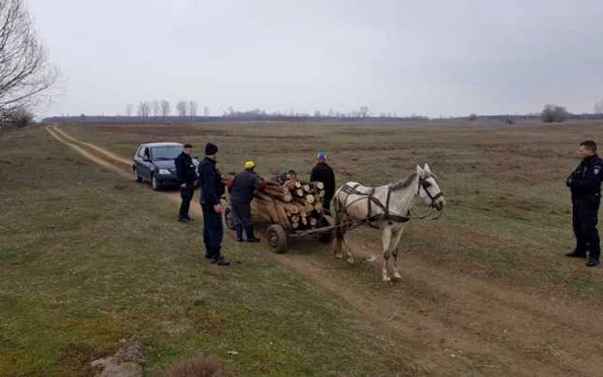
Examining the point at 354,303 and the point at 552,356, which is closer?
the point at 552,356

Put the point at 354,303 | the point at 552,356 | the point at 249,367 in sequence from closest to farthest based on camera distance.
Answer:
the point at 249,367
the point at 552,356
the point at 354,303

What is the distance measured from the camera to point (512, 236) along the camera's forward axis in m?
13.2

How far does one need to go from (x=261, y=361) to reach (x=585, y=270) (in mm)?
7651

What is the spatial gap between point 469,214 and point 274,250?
24.6ft

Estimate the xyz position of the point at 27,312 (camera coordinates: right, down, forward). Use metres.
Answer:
(-3.93, 1.78, 7.14)

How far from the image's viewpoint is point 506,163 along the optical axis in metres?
33.4

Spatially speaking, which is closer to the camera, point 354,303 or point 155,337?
point 155,337

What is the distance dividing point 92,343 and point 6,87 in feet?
69.1

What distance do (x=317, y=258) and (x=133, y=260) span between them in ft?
13.4

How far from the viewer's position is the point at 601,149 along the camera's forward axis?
143 ft

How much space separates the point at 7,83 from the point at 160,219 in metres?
13.8

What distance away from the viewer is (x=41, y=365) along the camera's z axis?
18.6 feet

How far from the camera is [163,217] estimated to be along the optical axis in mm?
14977

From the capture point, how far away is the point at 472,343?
7.60m

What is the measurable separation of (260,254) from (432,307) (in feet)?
13.8

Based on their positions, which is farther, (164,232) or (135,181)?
(135,181)

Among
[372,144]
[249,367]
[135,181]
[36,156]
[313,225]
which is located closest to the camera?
[249,367]

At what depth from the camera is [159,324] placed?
6.82 m

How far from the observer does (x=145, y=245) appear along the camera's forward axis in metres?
11.2

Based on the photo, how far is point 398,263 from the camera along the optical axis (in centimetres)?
1131

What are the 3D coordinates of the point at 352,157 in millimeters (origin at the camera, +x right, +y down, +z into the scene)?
(3777, -2254, 36750)

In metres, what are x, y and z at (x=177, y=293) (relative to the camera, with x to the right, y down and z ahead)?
(-2.00, 1.70, 8.03)
